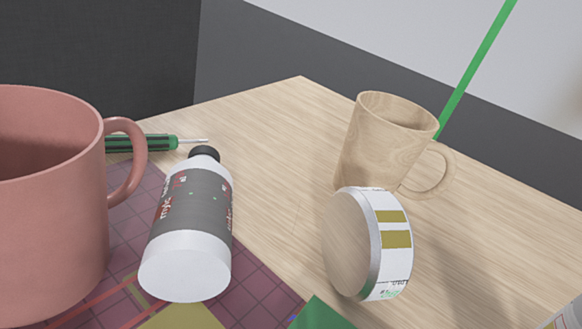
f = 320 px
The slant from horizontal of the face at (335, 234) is 90 degrees.
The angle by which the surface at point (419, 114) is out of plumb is 4 degrees.
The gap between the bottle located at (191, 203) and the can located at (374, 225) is 7.8cm.
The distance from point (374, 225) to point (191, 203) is 12.3cm.
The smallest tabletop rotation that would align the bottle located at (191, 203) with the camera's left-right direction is 83 degrees.
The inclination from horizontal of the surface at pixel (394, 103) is 86 degrees.
